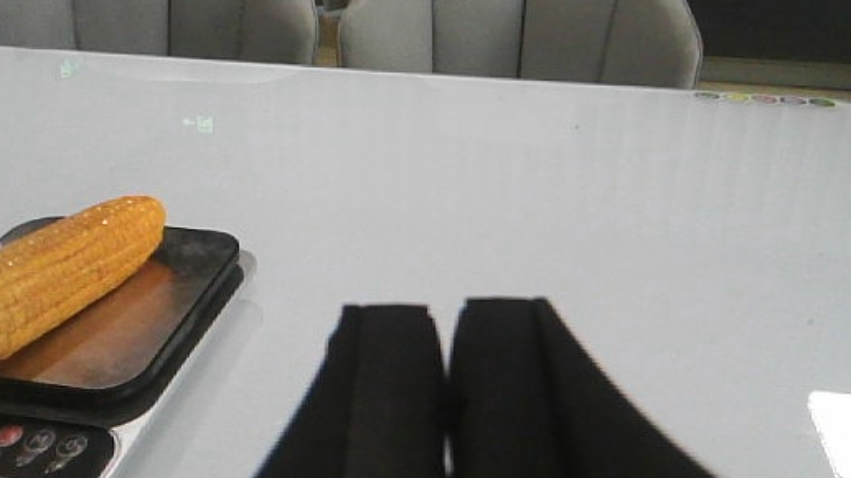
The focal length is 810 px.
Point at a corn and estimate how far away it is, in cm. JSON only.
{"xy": [20, 290], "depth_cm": 36.1}
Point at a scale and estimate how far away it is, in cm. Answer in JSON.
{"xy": [15, 444], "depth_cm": 33.8}
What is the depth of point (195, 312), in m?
0.408
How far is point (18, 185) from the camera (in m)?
0.626
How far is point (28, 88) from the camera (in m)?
0.835
